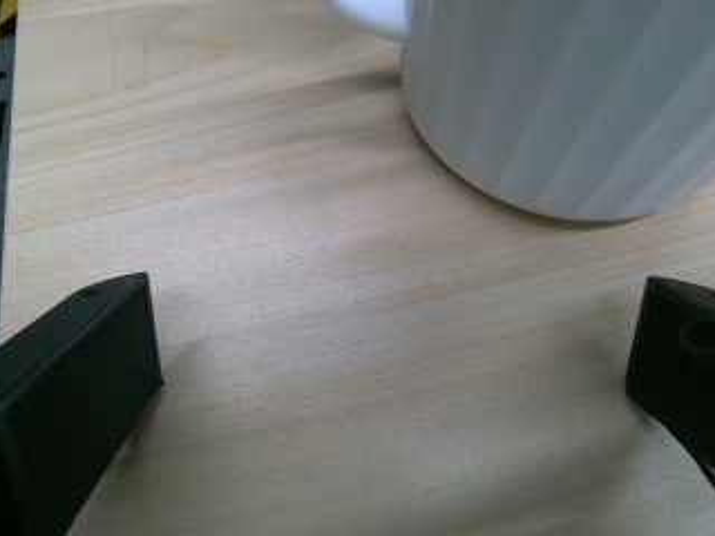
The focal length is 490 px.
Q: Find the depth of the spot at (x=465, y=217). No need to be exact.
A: 0.12 meters
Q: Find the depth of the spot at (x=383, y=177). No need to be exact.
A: 0.12 meters
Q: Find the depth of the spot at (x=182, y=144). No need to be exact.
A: 0.12 meters
